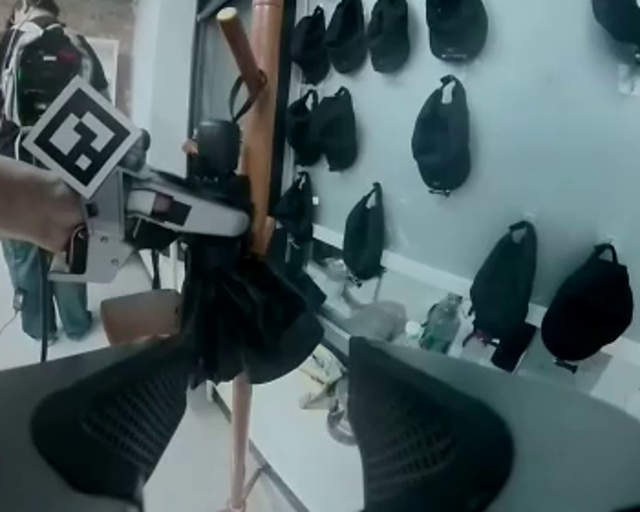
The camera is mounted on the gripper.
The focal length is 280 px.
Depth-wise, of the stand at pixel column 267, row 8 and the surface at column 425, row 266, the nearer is the stand at pixel column 267, row 8.
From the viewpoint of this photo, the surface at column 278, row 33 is 9 inches away.
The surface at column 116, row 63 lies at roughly 61 inches from the camera.
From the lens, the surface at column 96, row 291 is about 61 inches away.
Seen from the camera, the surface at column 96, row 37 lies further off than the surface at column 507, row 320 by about 34 inches.
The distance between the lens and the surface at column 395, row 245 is 32 inches.
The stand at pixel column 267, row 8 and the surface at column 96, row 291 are 81 inches apart.
